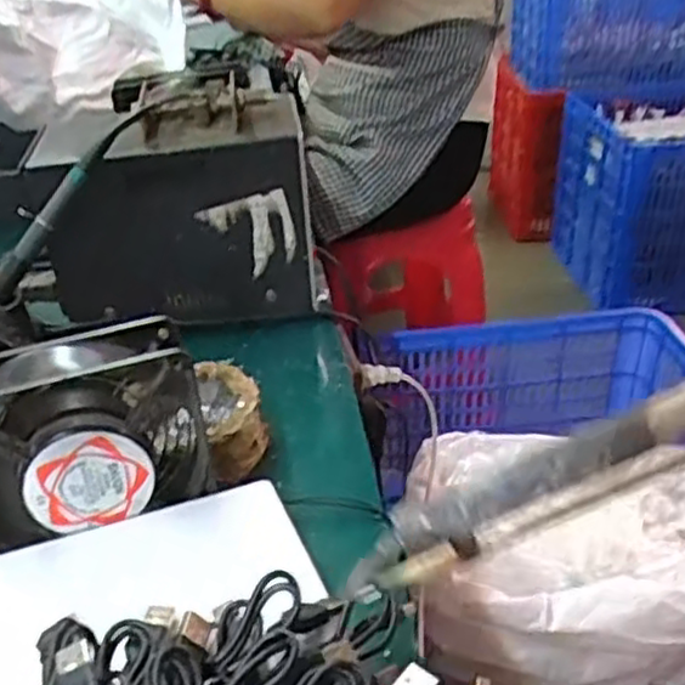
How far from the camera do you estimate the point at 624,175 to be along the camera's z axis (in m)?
2.037

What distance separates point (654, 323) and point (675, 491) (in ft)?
1.751

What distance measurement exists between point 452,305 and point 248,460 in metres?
1.434

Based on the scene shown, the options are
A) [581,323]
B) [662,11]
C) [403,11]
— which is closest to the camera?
[403,11]

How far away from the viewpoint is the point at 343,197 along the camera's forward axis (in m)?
1.366

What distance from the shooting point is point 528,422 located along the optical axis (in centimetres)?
156.2

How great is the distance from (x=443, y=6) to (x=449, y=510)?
1297 mm

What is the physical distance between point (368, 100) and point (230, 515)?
1.078 m

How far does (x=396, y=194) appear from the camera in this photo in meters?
1.470

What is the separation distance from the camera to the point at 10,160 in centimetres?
62.5

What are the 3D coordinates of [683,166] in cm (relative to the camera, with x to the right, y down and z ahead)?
(78.4, -39.5, 204.5)

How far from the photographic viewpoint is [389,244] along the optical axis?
5.205ft

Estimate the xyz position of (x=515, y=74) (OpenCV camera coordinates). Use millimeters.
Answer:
(492, -759, 2546)

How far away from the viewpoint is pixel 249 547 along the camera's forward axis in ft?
1.357

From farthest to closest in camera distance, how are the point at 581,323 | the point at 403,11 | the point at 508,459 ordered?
the point at 581,323 → the point at 403,11 → the point at 508,459

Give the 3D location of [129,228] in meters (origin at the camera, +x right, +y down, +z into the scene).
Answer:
(-0.148, -0.076, 0.576)

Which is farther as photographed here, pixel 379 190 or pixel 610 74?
pixel 610 74

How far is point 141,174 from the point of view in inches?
21.76

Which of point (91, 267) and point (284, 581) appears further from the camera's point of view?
point (91, 267)

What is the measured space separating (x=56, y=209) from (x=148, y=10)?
2.208 feet

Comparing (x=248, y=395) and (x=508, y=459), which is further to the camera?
(x=508, y=459)

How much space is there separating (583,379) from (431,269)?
0.383 meters

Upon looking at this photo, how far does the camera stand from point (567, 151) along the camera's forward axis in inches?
91.17
